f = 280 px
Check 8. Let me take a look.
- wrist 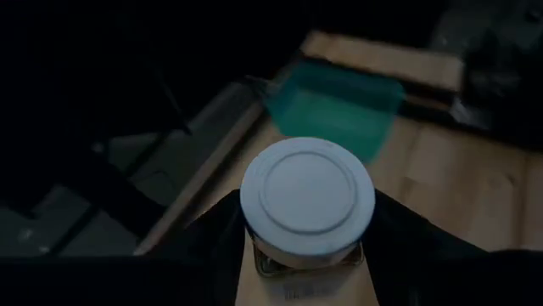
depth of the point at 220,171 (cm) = 44.9
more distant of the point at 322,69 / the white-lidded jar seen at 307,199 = point at 322,69
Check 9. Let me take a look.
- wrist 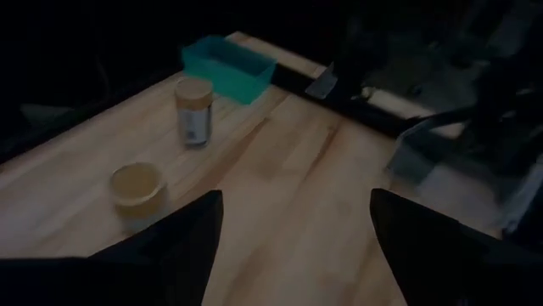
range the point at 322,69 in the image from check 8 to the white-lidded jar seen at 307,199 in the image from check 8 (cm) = 44.6
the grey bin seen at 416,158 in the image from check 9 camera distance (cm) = 46.2
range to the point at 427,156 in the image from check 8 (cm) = 41.8
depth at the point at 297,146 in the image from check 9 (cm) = 53.9
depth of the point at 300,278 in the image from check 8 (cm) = 10.5
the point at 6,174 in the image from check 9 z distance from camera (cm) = 39.9
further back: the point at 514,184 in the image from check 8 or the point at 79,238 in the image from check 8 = point at 79,238 in the image from check 8
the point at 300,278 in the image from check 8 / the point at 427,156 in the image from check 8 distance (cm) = 38.9
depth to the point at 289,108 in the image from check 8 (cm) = 48.9
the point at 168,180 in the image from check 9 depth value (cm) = 43.7
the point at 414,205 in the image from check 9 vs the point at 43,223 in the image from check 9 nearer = point at 414,205 in the image from check 9
